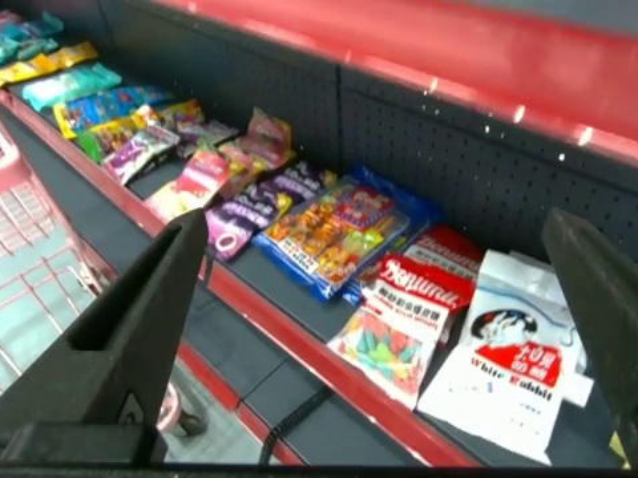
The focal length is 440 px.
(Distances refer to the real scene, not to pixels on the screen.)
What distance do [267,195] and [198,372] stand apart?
0.505 metres

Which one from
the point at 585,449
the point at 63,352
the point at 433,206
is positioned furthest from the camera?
the point at 433,206

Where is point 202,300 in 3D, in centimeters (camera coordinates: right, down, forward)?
(-28.3, 15.2, 108.7)

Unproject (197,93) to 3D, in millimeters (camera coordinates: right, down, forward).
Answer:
(-279, -336, 1024)

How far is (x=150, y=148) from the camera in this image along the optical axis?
84.0 cm

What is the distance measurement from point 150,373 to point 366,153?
0.670 metres

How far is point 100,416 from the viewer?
7.2cm

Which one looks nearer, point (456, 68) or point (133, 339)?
point (133, 339)

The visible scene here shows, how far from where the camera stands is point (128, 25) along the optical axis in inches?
42.35

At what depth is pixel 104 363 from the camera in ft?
0.252

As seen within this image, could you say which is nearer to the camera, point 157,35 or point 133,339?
point 133,339

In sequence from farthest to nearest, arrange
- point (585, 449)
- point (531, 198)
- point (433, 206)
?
point (433, 206) > point (531, 198) > point (585, 449)

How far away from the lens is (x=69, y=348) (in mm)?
80

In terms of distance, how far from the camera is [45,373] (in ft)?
0.246

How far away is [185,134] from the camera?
0.917 metres

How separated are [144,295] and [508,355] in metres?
0.466

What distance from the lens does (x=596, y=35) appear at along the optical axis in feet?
0.503

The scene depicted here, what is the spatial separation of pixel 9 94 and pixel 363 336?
1.096m

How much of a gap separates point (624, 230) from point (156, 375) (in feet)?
1.829

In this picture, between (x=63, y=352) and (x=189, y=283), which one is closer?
(x=63, y=352)

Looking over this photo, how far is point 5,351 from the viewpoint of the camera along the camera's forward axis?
1.166 metres

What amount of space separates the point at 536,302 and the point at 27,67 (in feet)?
4.427

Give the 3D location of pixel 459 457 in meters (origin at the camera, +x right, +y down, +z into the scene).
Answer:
(0.145, 0.225, 0.441)
